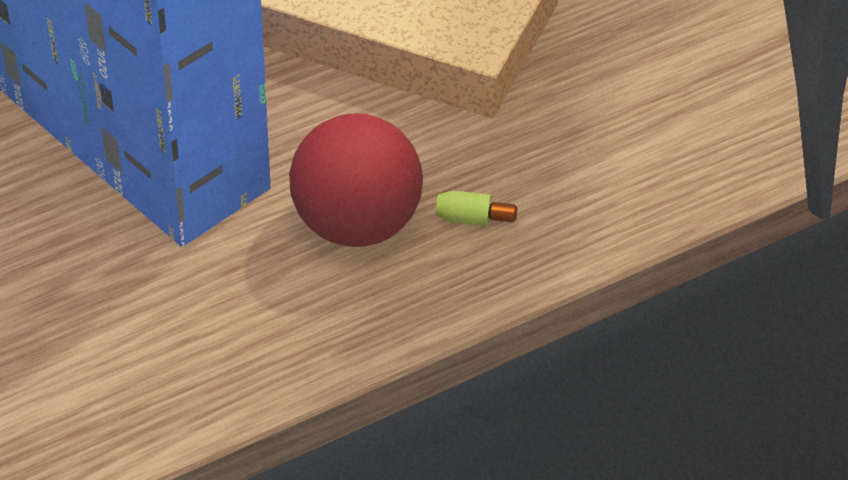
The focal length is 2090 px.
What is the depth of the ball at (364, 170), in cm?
99.8
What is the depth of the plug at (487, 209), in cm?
103.2
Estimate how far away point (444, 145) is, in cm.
108.2
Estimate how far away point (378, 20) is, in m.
1.098
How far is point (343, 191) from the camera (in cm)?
98.9
